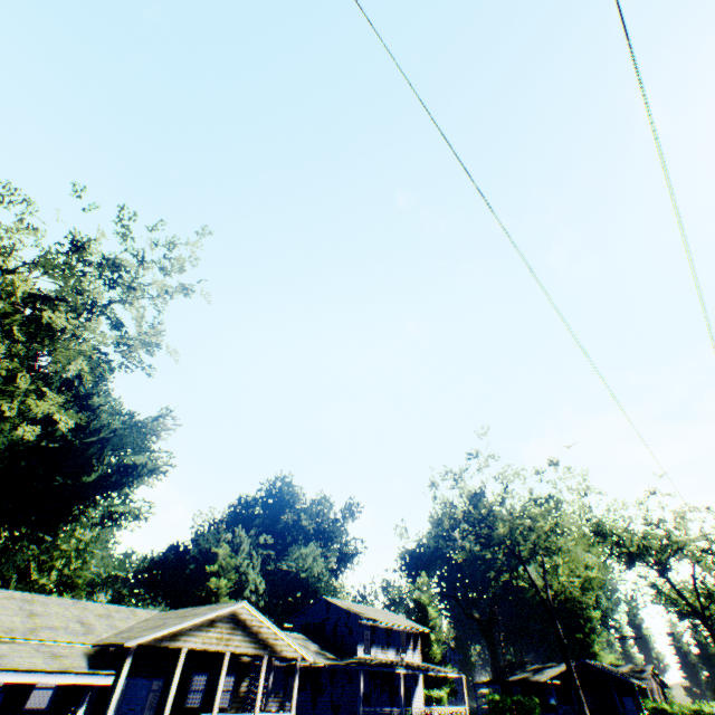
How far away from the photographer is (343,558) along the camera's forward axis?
5522 centimetres

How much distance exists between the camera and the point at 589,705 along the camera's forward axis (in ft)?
177

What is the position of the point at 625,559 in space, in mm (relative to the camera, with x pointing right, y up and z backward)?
(36861, -27780, -49250)

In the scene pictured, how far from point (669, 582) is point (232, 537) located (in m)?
62.7

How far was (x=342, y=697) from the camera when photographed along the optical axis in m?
30.6

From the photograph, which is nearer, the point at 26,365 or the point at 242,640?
the point at 242,640

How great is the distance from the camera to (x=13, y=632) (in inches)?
659

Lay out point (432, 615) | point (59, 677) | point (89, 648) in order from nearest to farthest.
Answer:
point (59, 677), point (89, 648), point (432, 615)

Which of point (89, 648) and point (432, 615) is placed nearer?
point (89, 648)

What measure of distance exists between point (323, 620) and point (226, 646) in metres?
22.8

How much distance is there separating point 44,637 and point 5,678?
4460 millimetres

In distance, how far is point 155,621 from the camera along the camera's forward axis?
2062cm

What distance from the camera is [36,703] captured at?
75.9 feet

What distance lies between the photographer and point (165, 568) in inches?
2064

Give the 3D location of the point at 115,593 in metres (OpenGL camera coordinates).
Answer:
(-50.02, -48.87, -73.94)

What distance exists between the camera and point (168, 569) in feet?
172

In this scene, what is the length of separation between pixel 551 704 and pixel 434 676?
16621 millimetres

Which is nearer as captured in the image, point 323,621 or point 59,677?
point 59,677

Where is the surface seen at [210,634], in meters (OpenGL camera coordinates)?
(-7.81, -14.70, -19.00)

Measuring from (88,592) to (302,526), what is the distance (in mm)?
48773

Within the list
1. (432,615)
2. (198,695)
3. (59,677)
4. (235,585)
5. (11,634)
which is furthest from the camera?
(432,615)

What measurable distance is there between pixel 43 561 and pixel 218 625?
211 ft

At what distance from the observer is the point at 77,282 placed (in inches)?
535
